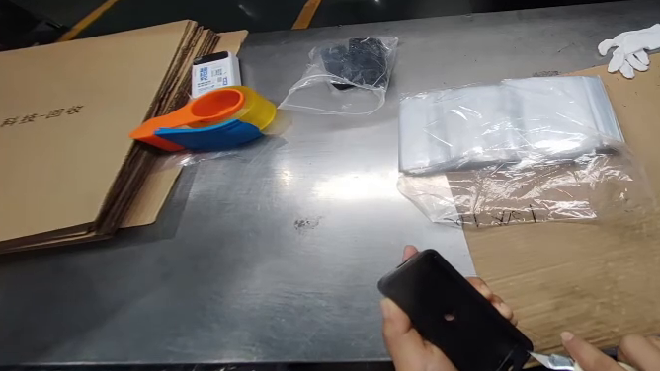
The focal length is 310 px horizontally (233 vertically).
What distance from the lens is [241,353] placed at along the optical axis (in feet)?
1.524

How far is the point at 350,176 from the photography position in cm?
48.8

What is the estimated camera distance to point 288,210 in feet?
1.678

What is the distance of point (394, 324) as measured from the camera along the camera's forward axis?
0.226 m

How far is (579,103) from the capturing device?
1.036 ft

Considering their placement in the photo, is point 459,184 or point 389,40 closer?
point 459,184

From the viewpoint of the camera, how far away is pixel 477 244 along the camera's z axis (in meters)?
0.360

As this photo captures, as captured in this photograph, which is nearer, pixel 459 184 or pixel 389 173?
pixel 459 184

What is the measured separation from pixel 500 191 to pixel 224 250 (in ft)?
1.200

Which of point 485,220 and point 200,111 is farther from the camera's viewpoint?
point 200,111

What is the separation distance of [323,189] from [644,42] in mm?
588

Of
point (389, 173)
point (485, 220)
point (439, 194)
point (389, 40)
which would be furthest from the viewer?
point (389, 40)

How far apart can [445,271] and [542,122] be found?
26.8cm

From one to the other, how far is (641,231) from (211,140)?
62.7 centimetres

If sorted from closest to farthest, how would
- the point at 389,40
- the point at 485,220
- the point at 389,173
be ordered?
the point at 485,220, the point at 389,173, the point at 389,40

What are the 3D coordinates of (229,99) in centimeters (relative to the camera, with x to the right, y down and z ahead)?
(-14.7, -18.0, 59.1)

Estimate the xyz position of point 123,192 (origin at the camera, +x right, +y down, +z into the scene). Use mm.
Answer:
(-267, 1, 646)

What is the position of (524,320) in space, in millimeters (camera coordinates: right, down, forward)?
(187, 188, 309)

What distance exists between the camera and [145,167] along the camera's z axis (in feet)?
2.162

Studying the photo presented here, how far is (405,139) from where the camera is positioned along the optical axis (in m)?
0.446

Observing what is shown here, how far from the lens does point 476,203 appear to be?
37.3 cm

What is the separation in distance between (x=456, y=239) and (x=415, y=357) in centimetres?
18.9

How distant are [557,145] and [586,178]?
2.65 inches
